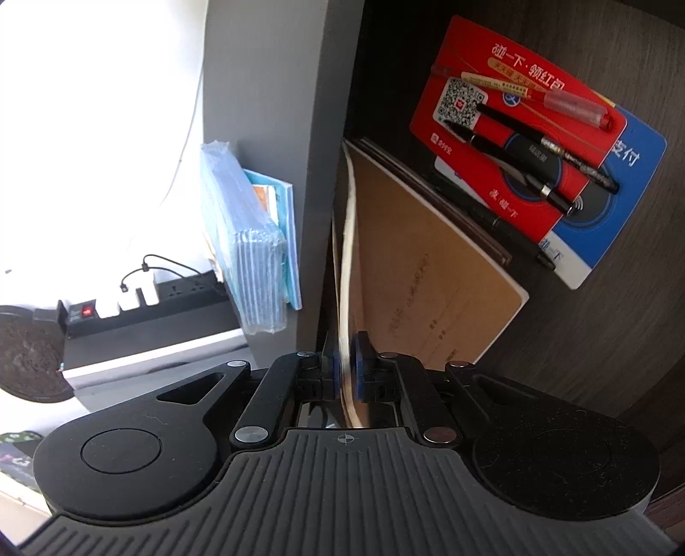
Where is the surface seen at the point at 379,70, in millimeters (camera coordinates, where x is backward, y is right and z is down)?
(-266, 29, -197)

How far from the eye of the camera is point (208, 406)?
0.064 metres

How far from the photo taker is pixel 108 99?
365 millimetres

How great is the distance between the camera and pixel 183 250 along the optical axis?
63.4cm

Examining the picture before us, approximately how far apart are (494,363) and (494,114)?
0.192 m

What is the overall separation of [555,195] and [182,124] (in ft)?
1.891

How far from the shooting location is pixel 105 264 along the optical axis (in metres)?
0.543

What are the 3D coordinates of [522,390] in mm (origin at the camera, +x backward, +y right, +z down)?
(-71, 45, 31)

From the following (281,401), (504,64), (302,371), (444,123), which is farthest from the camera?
(444,123)

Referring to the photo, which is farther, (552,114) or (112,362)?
(112,362)

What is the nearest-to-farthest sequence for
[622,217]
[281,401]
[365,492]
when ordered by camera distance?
[365,492] → [281,401] → [622,217]

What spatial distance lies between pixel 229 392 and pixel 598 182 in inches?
7.90

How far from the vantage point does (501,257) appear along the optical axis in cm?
19.8

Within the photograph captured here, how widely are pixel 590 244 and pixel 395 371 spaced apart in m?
0.149

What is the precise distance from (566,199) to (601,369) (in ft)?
0.373

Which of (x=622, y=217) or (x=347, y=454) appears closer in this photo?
(x=347, y=454)

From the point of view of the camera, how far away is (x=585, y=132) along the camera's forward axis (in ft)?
0.434

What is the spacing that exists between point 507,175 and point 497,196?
0.71 inches

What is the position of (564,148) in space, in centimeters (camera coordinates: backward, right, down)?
(-14.9, 12.7, -7.4)

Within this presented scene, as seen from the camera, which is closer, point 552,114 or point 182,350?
point 552,114

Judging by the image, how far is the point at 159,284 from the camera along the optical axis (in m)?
0.591

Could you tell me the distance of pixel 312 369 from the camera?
99 millimetres

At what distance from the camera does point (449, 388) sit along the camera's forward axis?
81 mm
